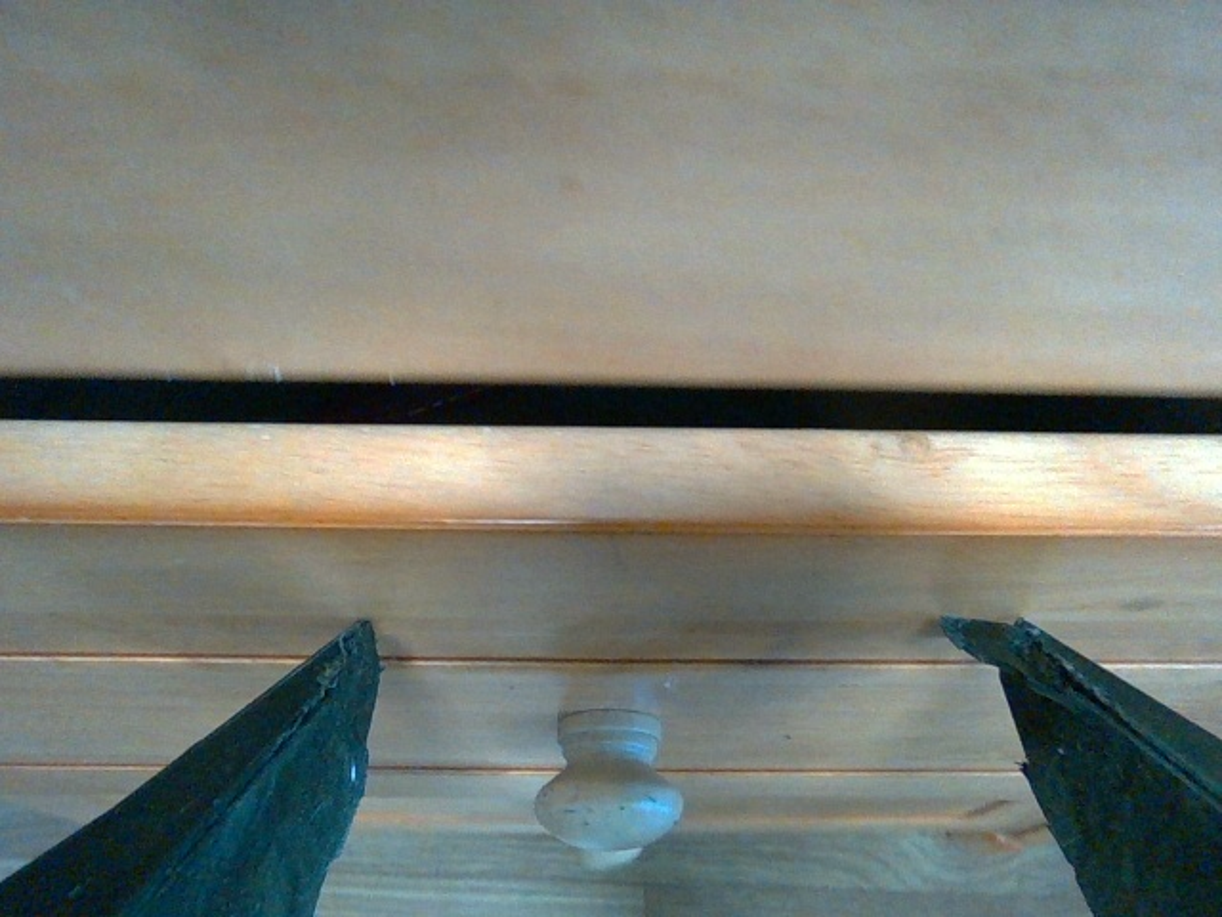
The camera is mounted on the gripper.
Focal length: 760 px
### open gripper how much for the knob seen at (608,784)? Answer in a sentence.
To fit around the knob seen at (608,784), the fingers should spread 1.8 centimeters.

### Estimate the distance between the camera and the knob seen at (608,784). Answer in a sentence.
The camera sees the knob seen at (608,784) at a depth of 10.6 centimeters.

